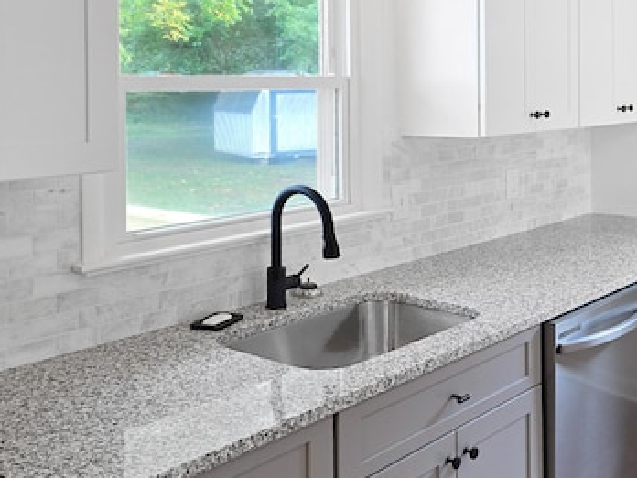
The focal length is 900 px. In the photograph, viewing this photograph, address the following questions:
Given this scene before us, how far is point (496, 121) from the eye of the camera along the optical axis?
3.01 metres

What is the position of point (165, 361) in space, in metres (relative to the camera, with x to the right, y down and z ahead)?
(-0.36, 0.29, 2.13)

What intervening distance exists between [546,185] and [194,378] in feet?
7.93

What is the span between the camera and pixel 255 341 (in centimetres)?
240

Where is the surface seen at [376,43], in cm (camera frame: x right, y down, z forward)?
(19, -65, 303)

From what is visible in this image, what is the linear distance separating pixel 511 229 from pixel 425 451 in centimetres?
186

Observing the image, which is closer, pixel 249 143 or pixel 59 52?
pixel 59 52

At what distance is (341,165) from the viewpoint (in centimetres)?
300

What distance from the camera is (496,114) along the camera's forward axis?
301 centimetres

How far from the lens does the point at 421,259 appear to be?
328cm

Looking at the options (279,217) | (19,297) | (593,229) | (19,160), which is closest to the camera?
(19,160)

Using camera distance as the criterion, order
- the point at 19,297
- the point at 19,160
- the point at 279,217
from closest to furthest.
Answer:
the point at 19,160, the point at 19,297, the point at 279,217

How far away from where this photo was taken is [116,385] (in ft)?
6.44

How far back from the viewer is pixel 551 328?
8.08ft

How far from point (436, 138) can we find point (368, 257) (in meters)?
0.53

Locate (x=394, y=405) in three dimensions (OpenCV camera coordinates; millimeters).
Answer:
(169, 370, 1981)

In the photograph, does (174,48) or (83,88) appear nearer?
(83,88)

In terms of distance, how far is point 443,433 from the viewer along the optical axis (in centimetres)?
212

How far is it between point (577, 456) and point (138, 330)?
1.31 metres

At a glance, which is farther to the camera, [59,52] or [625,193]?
[625,193]

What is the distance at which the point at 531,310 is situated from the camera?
8.04 feet

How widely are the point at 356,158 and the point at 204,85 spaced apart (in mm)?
664

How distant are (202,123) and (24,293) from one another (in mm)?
738
